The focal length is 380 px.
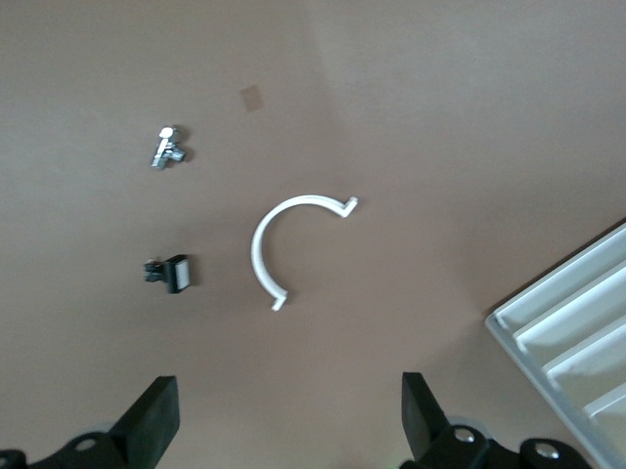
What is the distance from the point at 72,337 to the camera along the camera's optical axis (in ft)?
1.935

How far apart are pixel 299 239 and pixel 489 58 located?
0.339m

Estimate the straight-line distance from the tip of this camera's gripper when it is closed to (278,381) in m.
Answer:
0.473

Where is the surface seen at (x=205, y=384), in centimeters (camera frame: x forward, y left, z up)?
(60.7, 17.8, -23.5)

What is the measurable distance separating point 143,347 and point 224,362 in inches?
5.09

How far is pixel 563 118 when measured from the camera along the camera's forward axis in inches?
19.30

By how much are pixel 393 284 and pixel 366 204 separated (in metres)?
0.127

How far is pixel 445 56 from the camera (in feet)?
1.550

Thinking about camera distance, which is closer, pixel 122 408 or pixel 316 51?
pixel 316 51

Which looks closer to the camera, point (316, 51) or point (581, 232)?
point (316, 51)

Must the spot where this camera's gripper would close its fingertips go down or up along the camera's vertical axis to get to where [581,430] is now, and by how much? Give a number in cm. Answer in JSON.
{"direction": "down", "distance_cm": 11.9}

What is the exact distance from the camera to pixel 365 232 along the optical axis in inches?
21.10

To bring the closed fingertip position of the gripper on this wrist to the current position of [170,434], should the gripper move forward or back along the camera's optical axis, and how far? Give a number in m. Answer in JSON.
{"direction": "back", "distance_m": 0.023}

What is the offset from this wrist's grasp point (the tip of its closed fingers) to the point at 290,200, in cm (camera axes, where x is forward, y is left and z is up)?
(35.3, 2.5, 11.4)

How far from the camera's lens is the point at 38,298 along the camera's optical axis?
1.881 feet

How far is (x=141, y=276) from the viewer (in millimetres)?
560

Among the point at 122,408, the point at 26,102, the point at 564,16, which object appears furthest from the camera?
the point at 122,408

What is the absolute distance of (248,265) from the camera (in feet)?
1.812

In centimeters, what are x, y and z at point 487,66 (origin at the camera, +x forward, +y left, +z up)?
(47.5, -21.7, 21.8)

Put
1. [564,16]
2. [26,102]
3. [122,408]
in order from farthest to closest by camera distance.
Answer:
[122,408] > [26,102] > [564,16]

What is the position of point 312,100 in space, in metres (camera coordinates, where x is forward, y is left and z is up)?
(0.490, 0.005, 0.180)

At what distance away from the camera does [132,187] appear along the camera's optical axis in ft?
1.722

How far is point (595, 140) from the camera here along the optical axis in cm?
49.7

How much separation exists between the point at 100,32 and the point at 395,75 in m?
0.377

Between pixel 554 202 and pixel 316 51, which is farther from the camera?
pixel 554 202

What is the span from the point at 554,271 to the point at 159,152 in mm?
571

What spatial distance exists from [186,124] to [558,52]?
0.484 meters
